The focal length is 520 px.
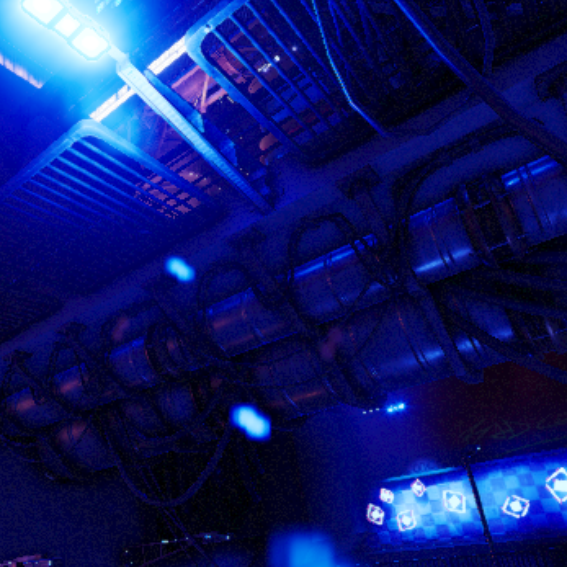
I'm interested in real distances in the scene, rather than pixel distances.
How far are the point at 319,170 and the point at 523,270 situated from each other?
2.72m

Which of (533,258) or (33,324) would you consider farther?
(33,324)

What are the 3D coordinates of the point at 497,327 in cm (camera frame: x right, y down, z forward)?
(261, 60, 694)

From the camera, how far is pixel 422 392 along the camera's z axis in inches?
987

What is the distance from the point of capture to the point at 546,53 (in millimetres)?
5229

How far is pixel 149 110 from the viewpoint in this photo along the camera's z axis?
4128cm

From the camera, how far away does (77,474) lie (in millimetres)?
10364

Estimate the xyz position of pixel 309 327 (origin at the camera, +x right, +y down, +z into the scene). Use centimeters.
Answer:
(32, 63, 717)

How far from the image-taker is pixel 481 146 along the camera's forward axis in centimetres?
606

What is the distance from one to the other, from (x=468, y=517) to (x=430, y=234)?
19457 mm

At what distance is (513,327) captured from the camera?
6862mm

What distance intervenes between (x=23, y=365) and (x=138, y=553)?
6.00 metres

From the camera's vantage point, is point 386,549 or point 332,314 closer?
point 332,314

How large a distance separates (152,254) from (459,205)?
12.7 feet

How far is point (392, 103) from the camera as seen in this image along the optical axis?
590 centimetres

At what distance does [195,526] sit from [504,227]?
12703mm

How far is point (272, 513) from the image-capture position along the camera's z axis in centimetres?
1921

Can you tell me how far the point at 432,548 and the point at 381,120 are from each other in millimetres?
21378

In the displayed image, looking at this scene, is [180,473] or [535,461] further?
[535,461]

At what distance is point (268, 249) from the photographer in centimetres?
721

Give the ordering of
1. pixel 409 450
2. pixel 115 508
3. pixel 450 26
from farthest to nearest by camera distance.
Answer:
pixel 409 450 → pixel 115 508 → pixel 450 26

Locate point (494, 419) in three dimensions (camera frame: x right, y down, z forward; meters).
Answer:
(8.81, 5.91, 23.30)

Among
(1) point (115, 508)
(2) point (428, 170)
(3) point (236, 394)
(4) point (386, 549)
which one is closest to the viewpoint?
(2) point (428, 170)
